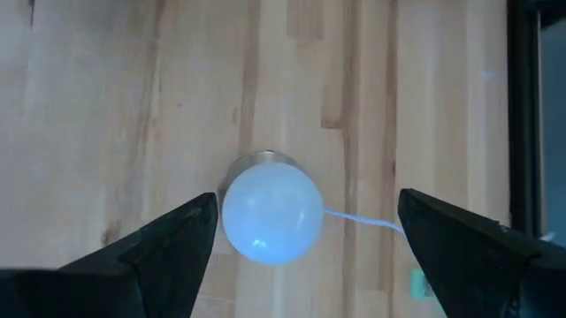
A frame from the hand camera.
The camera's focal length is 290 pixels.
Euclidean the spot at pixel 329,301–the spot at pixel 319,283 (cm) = 2.2
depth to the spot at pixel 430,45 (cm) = 33.5
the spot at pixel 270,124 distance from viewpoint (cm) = 31.2
